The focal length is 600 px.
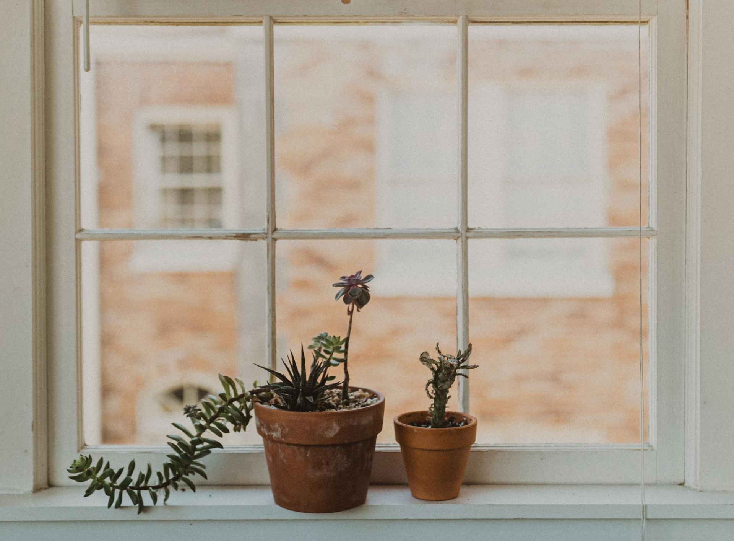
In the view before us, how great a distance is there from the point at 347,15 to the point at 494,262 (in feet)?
11.4

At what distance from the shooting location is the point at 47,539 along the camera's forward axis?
1081 mm

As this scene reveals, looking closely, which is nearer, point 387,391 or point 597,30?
point 597,30

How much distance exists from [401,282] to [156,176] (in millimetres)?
2032

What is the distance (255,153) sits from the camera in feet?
15.1

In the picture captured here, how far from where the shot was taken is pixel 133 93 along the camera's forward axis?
4.68 m

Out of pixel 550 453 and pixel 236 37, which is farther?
pixel 236 37

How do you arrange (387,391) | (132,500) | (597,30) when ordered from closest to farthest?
(132,500)
(597,30)
(387,391)

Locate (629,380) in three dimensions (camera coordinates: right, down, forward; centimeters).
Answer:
(174, 73, 399)

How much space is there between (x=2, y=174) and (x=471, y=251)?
3518mm

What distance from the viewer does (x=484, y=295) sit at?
172 inches

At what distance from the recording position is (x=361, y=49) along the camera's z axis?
14.4ft

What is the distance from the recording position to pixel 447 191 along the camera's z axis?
178 inches

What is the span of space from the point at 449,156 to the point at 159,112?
7.38 ft

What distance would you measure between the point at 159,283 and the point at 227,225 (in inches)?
25.8

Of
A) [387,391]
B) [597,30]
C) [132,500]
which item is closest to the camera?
[132,500]

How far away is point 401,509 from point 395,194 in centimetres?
361

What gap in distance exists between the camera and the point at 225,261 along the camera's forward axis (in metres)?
4.42

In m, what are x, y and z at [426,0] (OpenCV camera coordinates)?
(0.12, -0.53, 1.17)

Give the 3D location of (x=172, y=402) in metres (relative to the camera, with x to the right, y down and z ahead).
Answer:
(-1.46, 0.99, 4.52)

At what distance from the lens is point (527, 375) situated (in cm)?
435

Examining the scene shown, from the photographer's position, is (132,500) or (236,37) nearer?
(132,500)

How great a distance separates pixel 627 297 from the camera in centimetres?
431
